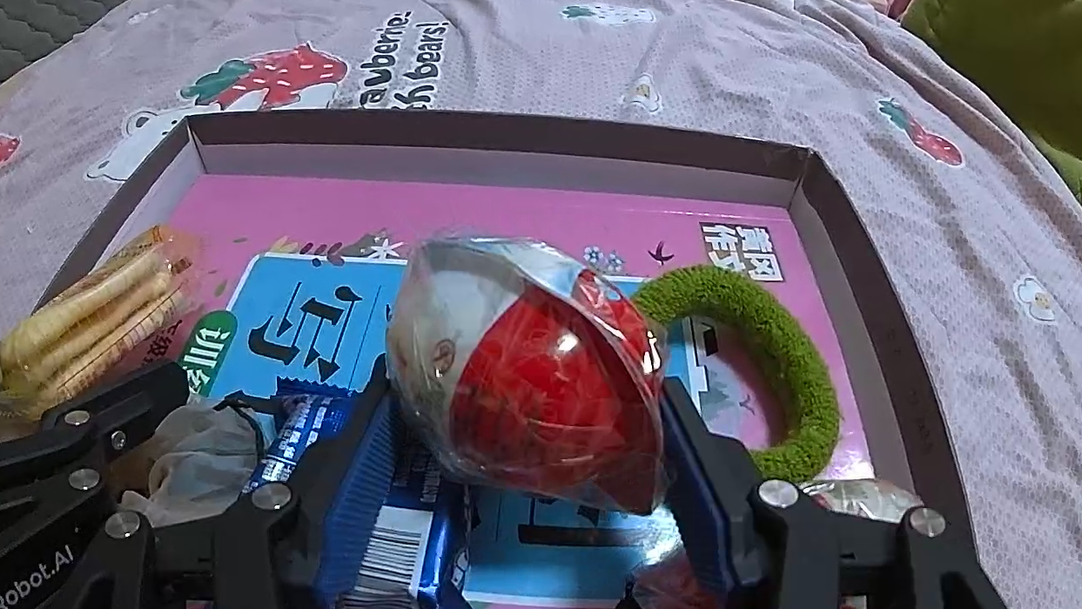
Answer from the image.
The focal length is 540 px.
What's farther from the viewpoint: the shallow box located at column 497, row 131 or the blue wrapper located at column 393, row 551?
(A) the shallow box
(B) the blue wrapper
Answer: (A) the shallow box
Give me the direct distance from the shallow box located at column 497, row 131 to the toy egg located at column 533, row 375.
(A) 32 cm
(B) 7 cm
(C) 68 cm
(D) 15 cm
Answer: (D) 15 cm
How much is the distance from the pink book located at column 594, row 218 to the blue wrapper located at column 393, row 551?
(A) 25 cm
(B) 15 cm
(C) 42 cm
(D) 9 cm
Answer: (B) 15 cm
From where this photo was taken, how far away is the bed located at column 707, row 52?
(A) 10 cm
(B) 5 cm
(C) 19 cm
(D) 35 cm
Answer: (D) 35 cm
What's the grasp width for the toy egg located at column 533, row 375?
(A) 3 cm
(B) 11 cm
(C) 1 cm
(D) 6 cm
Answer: (D) 6 cm
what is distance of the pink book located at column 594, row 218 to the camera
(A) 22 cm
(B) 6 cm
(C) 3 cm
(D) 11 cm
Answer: (A) 22 cm
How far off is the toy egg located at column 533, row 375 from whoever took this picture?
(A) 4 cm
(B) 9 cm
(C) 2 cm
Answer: (B) 9 cm
